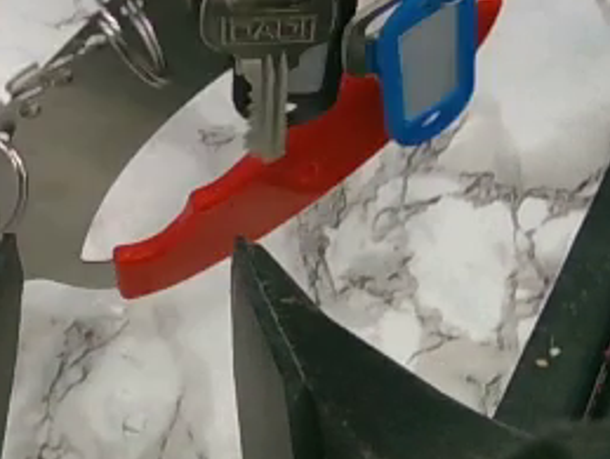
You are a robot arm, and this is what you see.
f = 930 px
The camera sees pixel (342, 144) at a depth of 0.191 meters.
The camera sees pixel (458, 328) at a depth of 0.311 meters.
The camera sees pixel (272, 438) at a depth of 0.092 meters.
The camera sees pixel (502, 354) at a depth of 0.312 meters.
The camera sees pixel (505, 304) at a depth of 0.322 meters.
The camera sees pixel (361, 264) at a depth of 0.313 meters.
